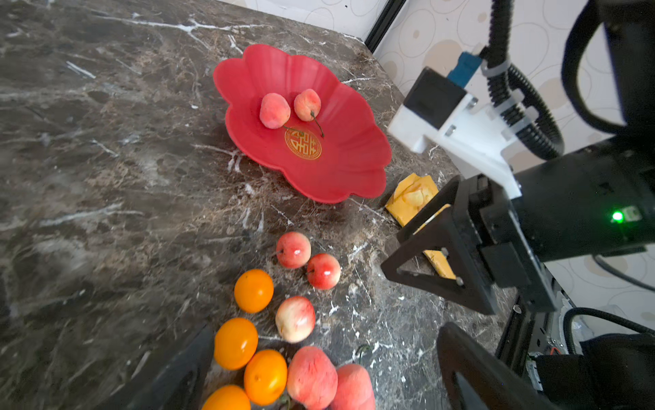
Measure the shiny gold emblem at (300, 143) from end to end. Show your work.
Physical span ≈ 5.6 cm
Edge pixels: (286, 142), (321, 146)
Span in pixels = √((321 − 286)² + (146 − 142)²) = 35 px
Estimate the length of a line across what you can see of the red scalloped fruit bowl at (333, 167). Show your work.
Physical span ≈ 24.5 cm
Edge pixels: (218, 64), (385, 179)
Span in pixels = √((385 − 218)² + (179 − 64)²) = 203 px
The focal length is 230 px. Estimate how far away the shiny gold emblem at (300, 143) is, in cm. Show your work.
Depth = focal length × physical span ÷ span in pixels = 230 × 5.6 ÷ 35 = 36.8 cm
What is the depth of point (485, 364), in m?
0.07
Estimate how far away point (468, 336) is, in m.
0.08
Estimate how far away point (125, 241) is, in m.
0.19
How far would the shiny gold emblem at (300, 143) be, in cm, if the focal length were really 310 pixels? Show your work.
Depth = focal length × physical span ÷ span in pixels = 310 × 5.6 ÷ 35 = 49.6 cm
